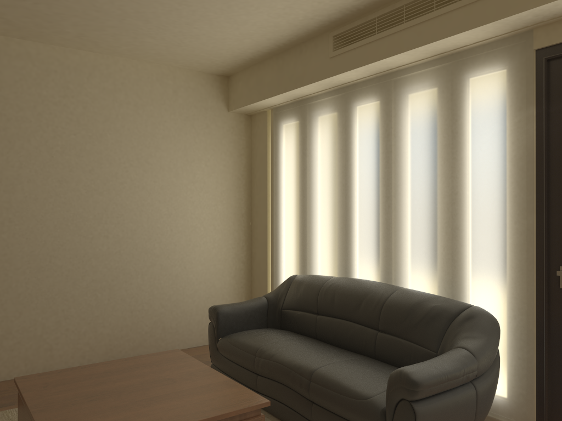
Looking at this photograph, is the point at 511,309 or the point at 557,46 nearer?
the point at 557,46

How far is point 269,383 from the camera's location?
350cm

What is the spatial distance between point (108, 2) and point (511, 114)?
9.55 ft

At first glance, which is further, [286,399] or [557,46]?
[286,399]

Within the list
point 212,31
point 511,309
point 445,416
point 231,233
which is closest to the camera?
point 445,416

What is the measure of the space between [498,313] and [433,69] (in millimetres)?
1780

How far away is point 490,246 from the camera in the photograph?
127 inches

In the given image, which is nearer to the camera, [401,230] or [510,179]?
[510,179]

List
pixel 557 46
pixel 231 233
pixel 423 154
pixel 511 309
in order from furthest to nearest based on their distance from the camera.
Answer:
pixel 231 233
pixel 423 154
pixel 511 309
pixel 557 46

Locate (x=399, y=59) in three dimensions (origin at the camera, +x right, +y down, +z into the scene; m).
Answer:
(0.88, -1.12, 3.61)

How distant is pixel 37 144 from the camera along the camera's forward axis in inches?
173

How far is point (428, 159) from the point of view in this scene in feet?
11.9

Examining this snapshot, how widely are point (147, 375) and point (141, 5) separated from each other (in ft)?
8.58

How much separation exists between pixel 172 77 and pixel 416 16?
8.98ft

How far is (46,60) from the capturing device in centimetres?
443

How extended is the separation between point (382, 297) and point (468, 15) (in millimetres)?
1958

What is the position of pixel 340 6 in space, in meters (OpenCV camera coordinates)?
(0.44, -1.52, 3.62)

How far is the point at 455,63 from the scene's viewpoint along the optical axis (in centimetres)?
344

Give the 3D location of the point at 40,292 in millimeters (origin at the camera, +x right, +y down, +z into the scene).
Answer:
(-2176, 742, 4401)

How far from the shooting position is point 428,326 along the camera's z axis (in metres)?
3.15

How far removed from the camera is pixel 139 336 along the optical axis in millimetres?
4924

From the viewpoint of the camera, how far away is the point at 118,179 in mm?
4803

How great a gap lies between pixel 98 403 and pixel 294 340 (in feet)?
5.41
